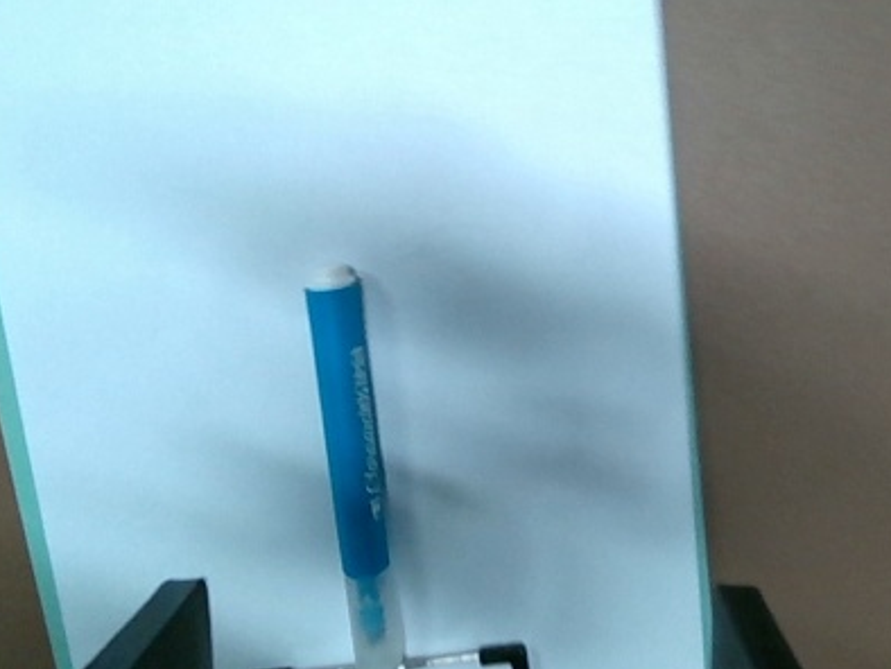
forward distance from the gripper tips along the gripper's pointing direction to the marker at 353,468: 0.105 m
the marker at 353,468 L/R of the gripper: left
